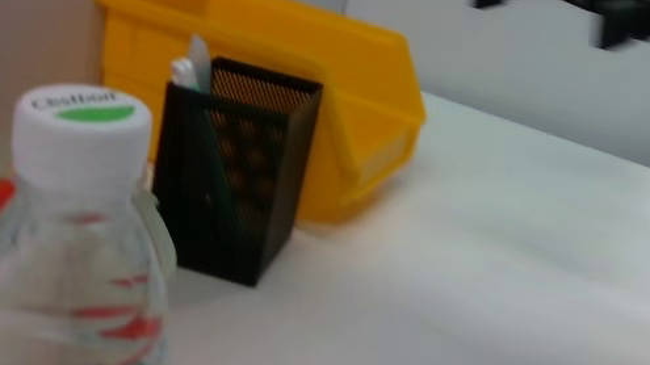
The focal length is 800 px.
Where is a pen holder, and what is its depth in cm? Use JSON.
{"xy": [234, 145], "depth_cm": 44.1}
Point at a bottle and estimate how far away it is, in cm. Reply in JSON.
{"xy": [83, 293], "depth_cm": 19.9}
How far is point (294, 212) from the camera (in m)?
0.515
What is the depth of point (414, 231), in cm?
58.1
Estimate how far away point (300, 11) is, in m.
0.650
